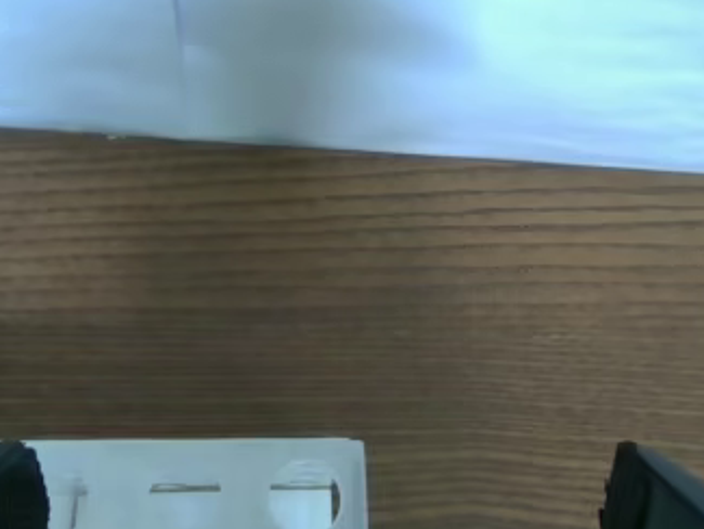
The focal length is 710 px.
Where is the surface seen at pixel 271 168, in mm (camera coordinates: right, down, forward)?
(-36, -43, 317)

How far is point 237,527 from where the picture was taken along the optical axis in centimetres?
16.9

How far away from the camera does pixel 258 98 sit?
295 millimetres

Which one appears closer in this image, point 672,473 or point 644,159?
point 672,473

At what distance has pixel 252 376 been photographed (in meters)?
0.28

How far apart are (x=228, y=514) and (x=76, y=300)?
5.59 inches

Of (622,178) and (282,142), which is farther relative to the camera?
(622,178)

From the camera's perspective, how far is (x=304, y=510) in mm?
173

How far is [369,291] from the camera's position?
0.30 m

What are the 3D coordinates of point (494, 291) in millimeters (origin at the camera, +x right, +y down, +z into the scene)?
(61, 12, 308)

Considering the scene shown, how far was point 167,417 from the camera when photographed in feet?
0.87

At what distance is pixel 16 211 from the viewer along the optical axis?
289 mm

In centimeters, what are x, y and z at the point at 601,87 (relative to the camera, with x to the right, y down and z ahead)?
(10.2, -7.2, 29.3)

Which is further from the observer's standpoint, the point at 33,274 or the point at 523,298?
the point at 523,298

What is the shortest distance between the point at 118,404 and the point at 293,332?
73 mm

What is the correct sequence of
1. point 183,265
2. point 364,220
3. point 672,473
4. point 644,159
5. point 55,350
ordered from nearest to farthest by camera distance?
point 672,473, point 55,350, point 183,265, point 364,220, point 644,159

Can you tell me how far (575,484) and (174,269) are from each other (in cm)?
18.1

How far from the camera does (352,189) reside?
1.045ft

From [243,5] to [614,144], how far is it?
18.3cm

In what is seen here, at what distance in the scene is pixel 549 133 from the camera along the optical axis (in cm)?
32.2

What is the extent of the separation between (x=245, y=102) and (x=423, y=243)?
0.320 ft

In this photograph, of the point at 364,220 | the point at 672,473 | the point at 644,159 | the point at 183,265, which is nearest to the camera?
the point at 672,473

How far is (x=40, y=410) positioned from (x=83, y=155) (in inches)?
4.42
